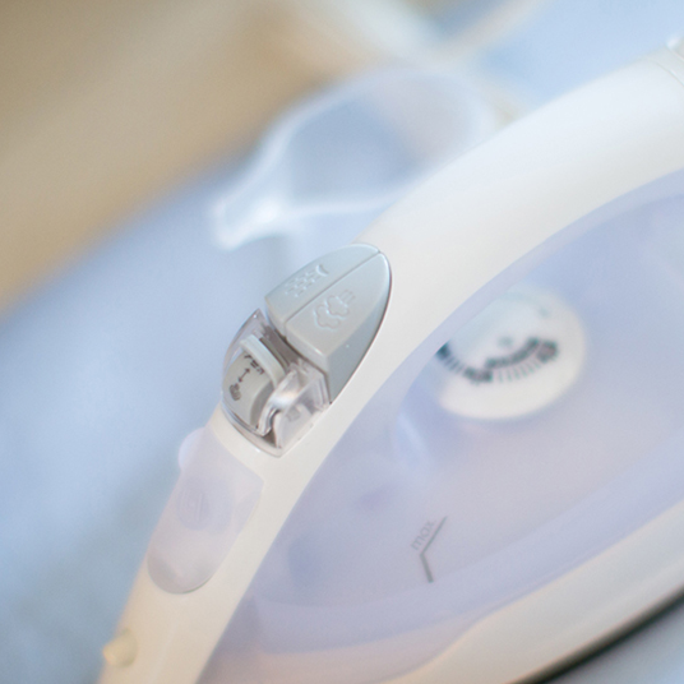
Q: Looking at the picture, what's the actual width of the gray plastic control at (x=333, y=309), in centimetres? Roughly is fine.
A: 3
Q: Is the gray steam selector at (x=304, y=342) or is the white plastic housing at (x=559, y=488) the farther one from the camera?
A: white plastic housing
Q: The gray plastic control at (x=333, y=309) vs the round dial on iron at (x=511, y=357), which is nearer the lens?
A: gray plastic control
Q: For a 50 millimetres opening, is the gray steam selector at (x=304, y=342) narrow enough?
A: yep
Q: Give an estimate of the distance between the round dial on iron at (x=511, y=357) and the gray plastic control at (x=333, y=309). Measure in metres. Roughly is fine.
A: 0.09
